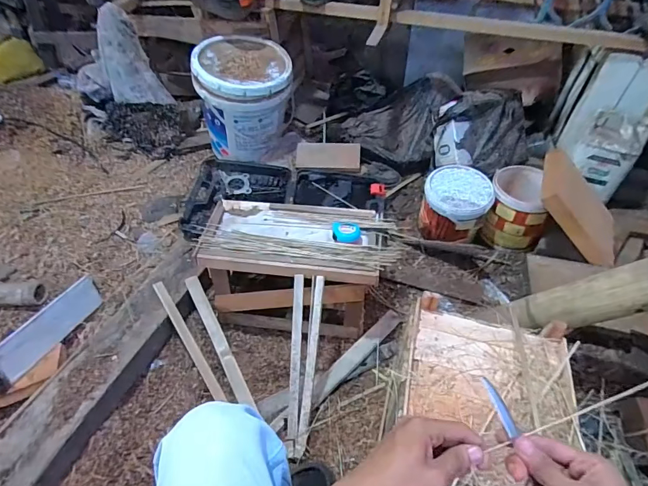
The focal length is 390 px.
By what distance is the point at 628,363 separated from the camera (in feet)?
2.956

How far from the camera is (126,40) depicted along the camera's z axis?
4.079ft

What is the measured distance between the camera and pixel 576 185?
1006mm

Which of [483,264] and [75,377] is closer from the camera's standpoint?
[75,377]

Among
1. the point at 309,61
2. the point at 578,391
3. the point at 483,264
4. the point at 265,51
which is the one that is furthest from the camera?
the point at 309,61

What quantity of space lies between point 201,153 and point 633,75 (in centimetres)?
133.9

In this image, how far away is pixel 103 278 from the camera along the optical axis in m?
1.026

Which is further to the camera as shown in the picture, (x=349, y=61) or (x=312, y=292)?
(x=349, y=61)

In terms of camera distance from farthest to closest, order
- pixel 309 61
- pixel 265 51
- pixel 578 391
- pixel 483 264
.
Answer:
pixel 309 61, pixel 265 51, pixel 483 264, pixel 578 391

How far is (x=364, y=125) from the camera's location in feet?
4.722

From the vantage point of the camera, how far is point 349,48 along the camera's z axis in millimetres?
1661

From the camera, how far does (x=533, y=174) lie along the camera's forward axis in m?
1.125

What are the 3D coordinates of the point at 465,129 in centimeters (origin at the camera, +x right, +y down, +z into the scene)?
(44.3, -35.3, 122.7)

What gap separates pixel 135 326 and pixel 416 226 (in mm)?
830

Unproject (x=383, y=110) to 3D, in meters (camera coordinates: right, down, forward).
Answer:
(0.220, -0.489, 1.444)

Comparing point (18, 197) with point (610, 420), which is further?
point (18, 197)

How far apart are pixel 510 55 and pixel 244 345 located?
1325 mm

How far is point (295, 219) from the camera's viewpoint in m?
0.937

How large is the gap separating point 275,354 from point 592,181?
1.063 meters

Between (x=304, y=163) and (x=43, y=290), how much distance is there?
78.9 centimetres

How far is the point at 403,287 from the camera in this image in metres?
1.041

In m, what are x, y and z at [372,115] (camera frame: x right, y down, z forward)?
(0.179, -0.475, 1.460)

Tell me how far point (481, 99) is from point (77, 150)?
1.310 meters
